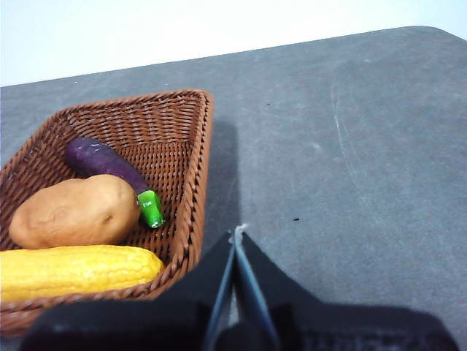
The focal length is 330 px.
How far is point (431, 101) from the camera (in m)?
0.426
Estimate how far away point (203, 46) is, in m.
0.690
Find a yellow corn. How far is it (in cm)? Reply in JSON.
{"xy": [93, 268], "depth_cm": 21.3}
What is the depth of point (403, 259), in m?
0.245
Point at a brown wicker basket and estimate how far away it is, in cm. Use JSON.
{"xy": [159, 131], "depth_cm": 40.0}
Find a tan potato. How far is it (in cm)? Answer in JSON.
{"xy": [95, 210], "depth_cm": 23.7}
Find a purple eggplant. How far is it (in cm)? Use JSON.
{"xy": [91, 157], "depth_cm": 31.5}
